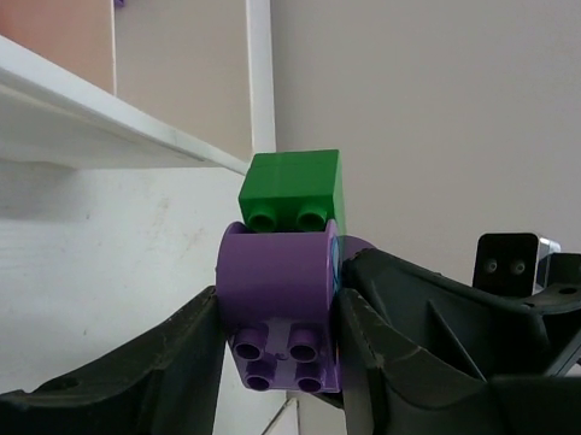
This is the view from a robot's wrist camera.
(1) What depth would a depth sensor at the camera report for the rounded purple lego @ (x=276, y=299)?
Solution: 13.3 cm
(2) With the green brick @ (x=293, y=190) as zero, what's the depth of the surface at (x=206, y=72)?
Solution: 10.7 cm
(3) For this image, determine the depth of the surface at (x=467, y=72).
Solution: 69.6 cm
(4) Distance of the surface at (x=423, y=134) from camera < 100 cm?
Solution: yes
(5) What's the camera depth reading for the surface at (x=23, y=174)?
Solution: 21.9 cm
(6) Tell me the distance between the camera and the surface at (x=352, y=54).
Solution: 73.2 cm
